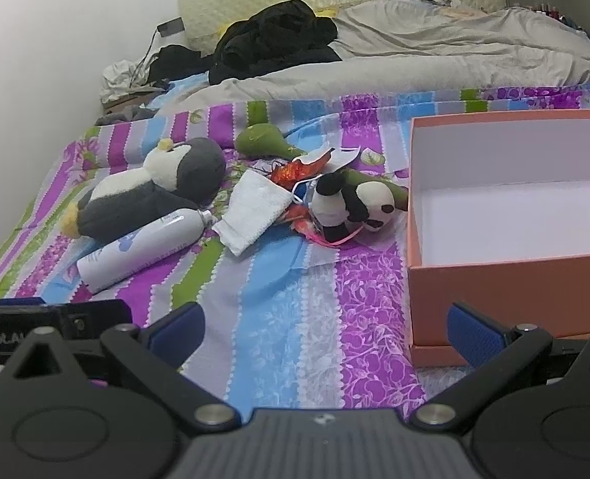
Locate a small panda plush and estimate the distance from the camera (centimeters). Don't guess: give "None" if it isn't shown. (351, 204), 47.2 centimetres
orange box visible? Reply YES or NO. YES
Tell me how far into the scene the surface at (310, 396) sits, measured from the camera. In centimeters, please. 32.8 centimetres
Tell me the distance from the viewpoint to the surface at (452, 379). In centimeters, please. 29.2 centimetres
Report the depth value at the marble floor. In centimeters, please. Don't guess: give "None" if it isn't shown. None
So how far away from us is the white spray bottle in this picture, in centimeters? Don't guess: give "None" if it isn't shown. 55.0 centimetres
